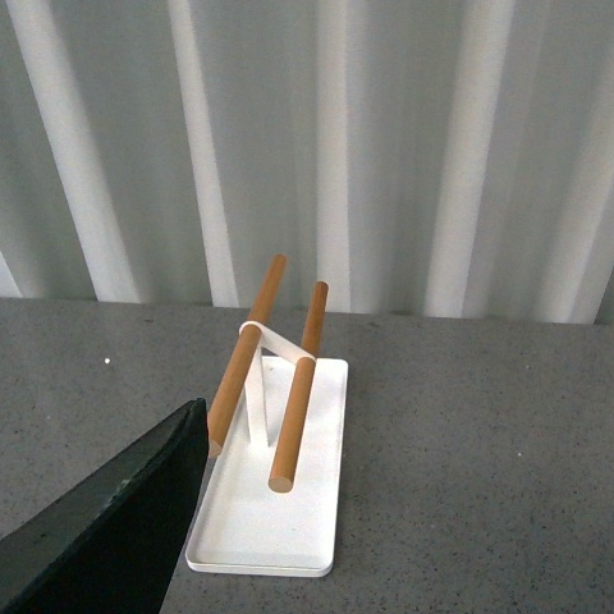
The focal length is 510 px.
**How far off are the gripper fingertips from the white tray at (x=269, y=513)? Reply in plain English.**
Straight-line range from the fingertips to the white tray at (x=269, y=513): 350 millimetres.

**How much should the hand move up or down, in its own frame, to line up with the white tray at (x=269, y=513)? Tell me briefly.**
It's 276 millimetres down.

